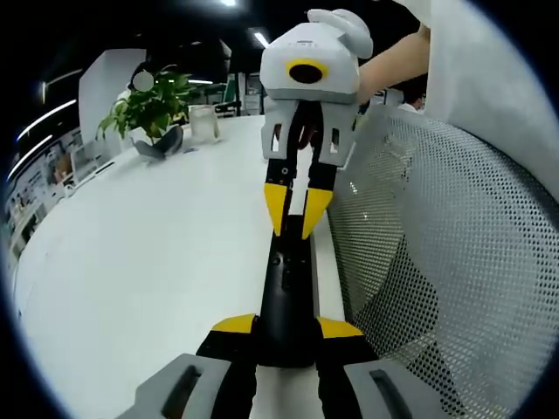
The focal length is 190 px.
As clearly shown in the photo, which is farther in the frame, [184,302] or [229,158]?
[229,158]

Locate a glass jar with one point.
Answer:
(203,122)

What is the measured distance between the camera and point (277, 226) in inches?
6.36

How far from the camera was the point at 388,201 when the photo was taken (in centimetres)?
18.7

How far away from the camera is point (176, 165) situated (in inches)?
15.25

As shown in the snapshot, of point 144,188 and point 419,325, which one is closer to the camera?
point 419,325

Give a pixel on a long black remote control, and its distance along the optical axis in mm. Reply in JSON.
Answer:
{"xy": [286, 289], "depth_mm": 128}

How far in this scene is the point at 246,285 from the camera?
0.490 ft

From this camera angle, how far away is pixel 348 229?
227mm

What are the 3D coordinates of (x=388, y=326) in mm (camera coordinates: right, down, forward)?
(92, 93, 136)

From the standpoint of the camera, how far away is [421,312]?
0.115 metres

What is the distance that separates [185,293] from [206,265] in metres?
0.036

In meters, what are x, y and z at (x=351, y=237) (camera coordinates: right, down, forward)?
(0.076, 0.014, 0.218)

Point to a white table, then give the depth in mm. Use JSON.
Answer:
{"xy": [148, 253], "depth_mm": 167}

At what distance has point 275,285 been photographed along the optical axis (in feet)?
0.430

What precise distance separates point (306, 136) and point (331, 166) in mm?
54

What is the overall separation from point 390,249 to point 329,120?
5.42 inches

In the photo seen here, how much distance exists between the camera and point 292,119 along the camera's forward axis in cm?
14.1

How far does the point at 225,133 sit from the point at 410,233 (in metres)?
0.741

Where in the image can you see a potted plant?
[148, 106]
